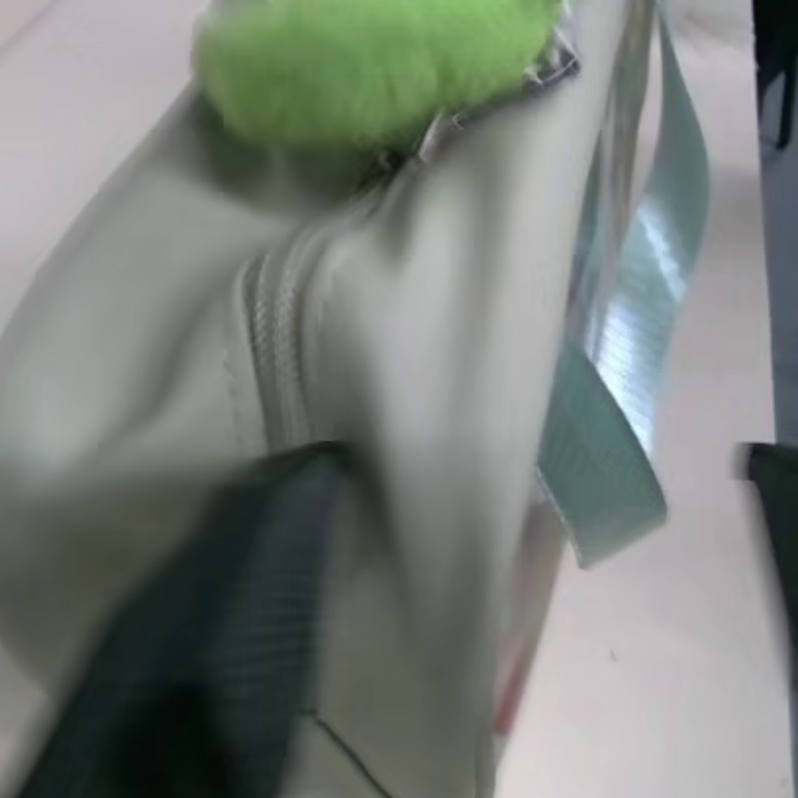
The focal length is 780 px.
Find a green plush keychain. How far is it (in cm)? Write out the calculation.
Pixel: (359, 40)
Opposite edges: (195, 44), (548, 44)
Apparent span = 548 - 195 = 353 px
Real span ≈ 5.2 cm
Depth = focal length × real span / apparent span = 780 × 5.2 / 353 = 11.5 cm
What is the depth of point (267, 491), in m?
0.085
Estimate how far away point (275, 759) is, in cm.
7.4
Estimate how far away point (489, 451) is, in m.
0.090
